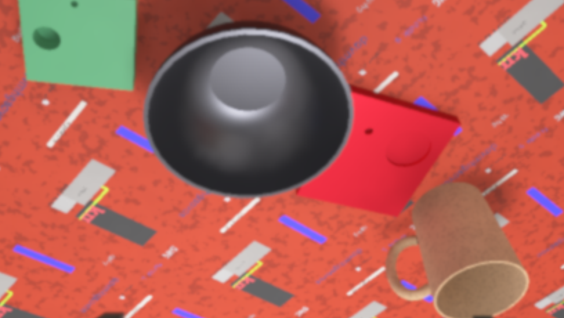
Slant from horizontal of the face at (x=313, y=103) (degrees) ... 47 deg
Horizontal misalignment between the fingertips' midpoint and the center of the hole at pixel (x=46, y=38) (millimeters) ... 158 millimeters
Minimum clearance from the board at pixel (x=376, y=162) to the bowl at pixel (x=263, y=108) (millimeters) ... 20 millimeters
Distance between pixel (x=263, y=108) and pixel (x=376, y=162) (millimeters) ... 111 millimeters
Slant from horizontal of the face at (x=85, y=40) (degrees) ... 0 deg
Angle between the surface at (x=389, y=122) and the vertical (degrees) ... 90 deg
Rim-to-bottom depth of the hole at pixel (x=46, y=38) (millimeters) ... 13 millimeters
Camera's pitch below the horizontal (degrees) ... 49 deg
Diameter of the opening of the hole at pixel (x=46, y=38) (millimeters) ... 18 millimeters
